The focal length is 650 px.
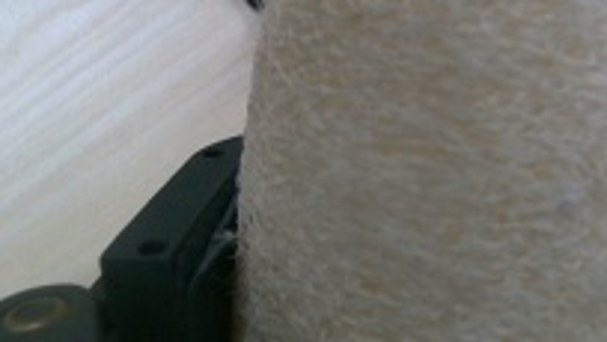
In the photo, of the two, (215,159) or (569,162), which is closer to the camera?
(569,162)

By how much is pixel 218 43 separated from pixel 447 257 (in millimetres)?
217

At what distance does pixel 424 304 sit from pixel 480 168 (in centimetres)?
1.4

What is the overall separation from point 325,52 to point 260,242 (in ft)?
0.072

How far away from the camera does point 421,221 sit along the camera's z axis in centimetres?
6.1

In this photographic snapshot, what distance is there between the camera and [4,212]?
10.04 inches

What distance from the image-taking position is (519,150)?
0.189ft

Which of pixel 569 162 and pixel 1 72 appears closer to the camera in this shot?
pixel 569 162

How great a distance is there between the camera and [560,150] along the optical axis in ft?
0.187

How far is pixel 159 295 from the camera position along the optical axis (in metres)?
0.071

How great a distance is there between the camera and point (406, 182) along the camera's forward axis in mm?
61

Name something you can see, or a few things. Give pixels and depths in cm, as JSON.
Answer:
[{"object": "cream fuzzy roll", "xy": [510, 165], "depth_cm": 5.8}]

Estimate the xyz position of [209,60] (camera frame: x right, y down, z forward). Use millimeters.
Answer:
(-36, -44, 264)

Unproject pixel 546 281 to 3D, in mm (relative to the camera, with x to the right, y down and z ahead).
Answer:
(23, 10, 58)

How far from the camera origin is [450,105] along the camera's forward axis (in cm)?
5.9

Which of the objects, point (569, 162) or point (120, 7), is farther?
point (120, 7)

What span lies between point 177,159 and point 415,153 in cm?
21.5

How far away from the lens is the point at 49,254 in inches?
10.27
